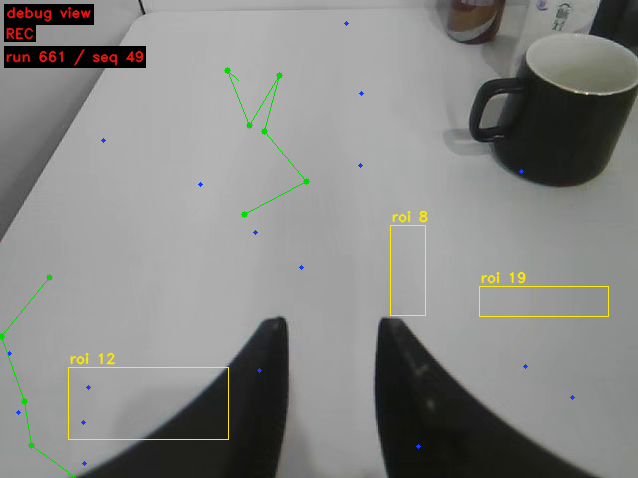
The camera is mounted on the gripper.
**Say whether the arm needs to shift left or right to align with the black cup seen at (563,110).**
That's right.

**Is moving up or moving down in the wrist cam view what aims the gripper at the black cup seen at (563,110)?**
Up.

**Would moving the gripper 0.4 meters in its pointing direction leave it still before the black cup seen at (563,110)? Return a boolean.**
False

